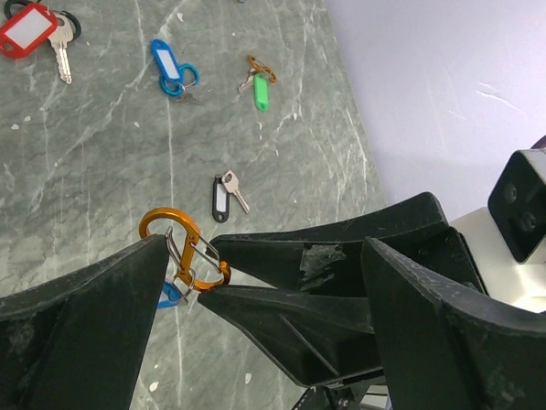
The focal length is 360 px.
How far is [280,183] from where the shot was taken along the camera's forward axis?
45.7 cm

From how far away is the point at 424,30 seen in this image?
1.964 ft

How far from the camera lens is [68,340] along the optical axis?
82mm

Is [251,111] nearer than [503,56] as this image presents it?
Yes

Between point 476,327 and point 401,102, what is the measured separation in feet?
2.17

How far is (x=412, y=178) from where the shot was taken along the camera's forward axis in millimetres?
696

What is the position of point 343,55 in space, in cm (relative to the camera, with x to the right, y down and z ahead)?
(12.7, -27.0, 64.1)

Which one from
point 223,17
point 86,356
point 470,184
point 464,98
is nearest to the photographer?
point 86,356

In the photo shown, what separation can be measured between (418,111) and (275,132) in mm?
330

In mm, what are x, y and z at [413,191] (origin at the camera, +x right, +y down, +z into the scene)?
(279, -26, 704)

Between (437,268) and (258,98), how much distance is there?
0.33 metres

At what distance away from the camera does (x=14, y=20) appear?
0.26m

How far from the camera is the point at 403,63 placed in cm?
63.5

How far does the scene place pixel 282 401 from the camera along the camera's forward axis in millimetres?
401

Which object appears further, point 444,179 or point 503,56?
point 444,179

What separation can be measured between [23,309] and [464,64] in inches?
26.58

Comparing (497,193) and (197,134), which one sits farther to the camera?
(197,134)

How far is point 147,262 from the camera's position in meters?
0.13

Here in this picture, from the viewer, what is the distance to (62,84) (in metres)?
0.28

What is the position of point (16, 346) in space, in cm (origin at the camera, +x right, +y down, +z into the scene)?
(-4.8, 2.6, 6.7)

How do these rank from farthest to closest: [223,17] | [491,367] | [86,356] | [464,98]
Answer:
[464,98] → [223,17] → [86,356] → [491,367]

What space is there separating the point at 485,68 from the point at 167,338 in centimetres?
60.3

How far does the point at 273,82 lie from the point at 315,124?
9.9 centimetres
